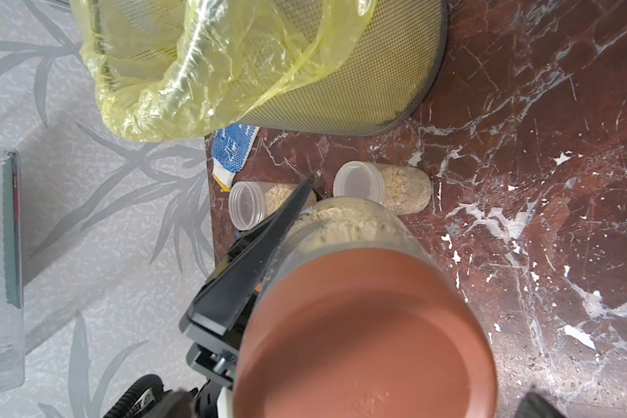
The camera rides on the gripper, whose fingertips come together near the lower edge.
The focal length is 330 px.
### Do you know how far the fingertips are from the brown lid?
0.4 inches

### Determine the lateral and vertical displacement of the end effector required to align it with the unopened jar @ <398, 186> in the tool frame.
right by 1.9 inches; down by 1.6 inches

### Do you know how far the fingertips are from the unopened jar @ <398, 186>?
11.0 inches

